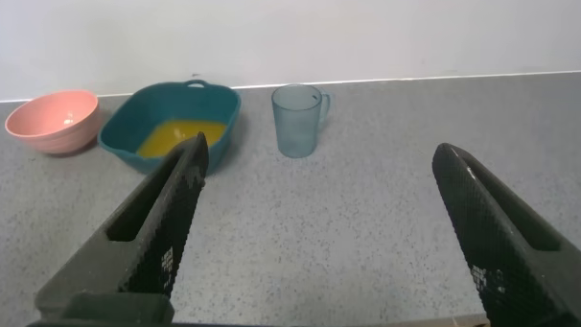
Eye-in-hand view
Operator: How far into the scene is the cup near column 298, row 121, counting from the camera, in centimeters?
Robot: 51 cm
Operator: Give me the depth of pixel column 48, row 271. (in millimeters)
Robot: 416 mm
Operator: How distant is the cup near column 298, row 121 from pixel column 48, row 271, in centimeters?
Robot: 41 cm
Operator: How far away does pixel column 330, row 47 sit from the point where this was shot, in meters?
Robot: 0.72 m
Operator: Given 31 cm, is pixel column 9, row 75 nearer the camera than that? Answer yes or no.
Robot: no
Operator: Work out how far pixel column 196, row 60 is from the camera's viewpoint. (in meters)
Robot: 0.71 m
